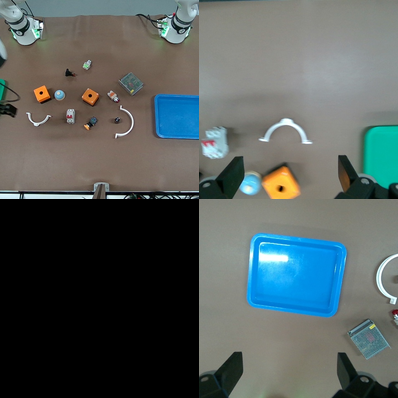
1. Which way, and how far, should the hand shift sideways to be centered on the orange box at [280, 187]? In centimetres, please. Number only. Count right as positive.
-4.6
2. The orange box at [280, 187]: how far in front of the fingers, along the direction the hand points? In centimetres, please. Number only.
27.3
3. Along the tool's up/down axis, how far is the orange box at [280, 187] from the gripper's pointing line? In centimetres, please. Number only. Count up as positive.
-22.5
